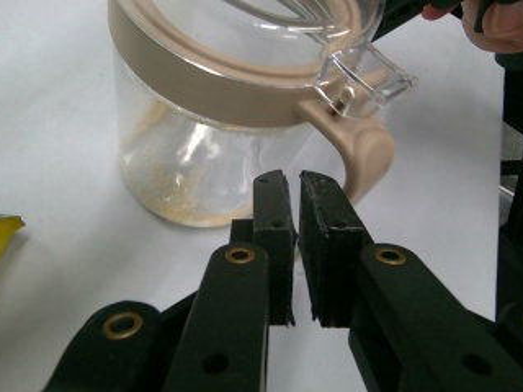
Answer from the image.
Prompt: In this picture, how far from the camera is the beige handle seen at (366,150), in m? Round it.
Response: 0.10 metres

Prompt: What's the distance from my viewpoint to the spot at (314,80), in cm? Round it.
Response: 10 centimetres

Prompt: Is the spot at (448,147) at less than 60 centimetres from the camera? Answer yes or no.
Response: Yes

